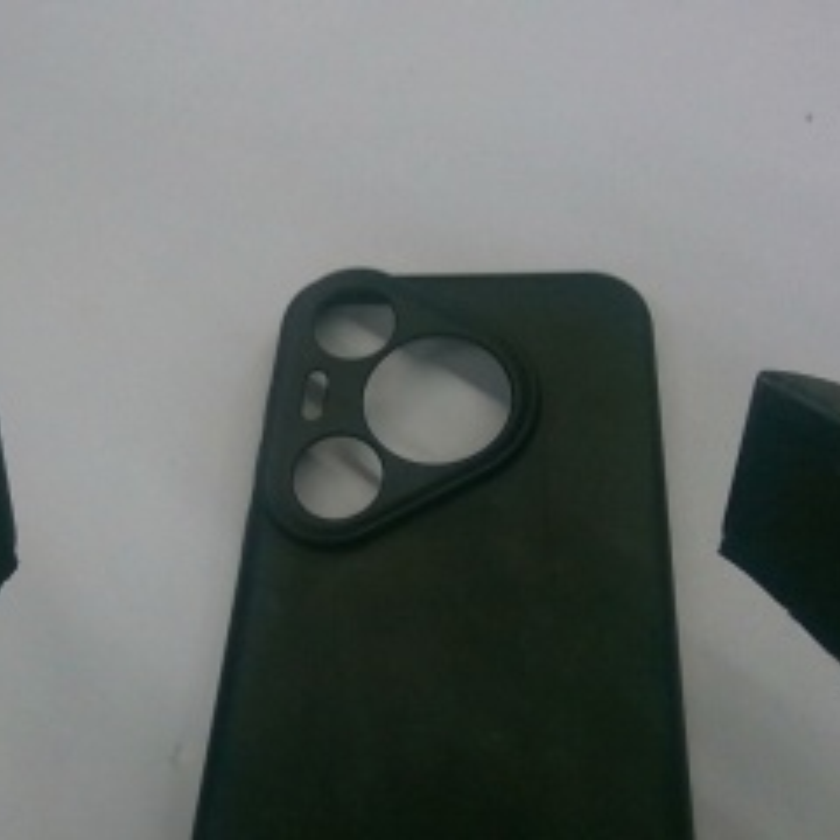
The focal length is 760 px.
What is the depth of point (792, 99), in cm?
18.5
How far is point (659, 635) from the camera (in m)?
0.12
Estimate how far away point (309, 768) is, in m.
0.12
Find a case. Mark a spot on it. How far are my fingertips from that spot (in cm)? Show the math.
Where the fingertips would meet: at (374, 464), depth ~ 11.2 cm
Case: at (467, 596), depth ~ 13.2 cm
Ahead = object depth - fingertip depth = 13.2 - 11.2 = 2.0 cm
Right of the fingertips ~ 1.8 cm
Down from the fingertips ~ 2.4 cm
Total distance = sqrt(ahead**2 + right**2 + down**2) = sqrt(2.0**2 + 1.8**2 + 2.4**2) = 3.6 cm
